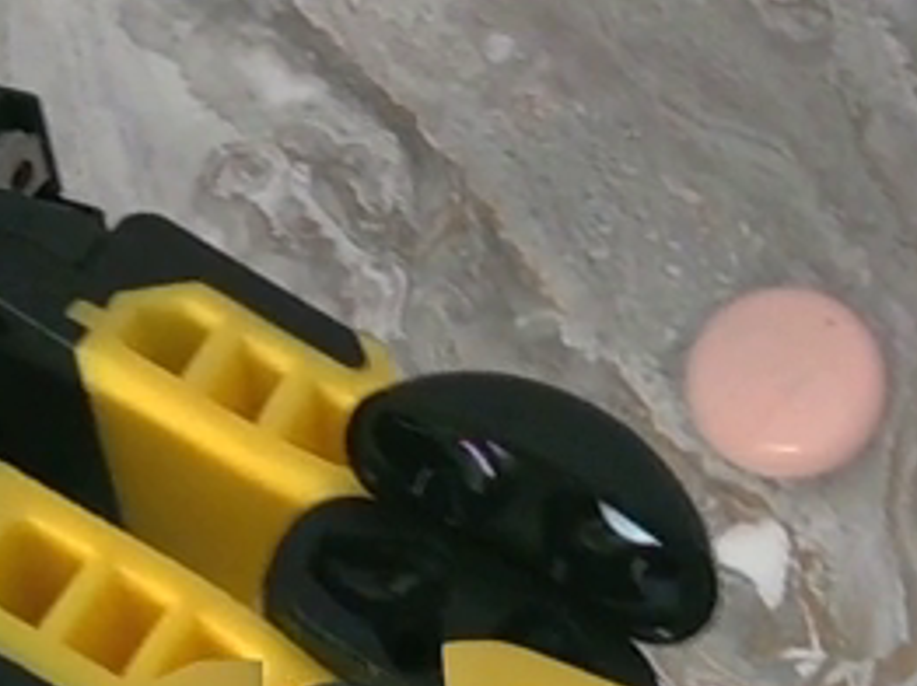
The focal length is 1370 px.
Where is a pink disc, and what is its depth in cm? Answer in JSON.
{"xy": [785, 383], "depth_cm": 34.2}
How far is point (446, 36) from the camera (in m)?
0.46
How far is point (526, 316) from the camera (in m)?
0.40
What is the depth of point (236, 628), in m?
0.15
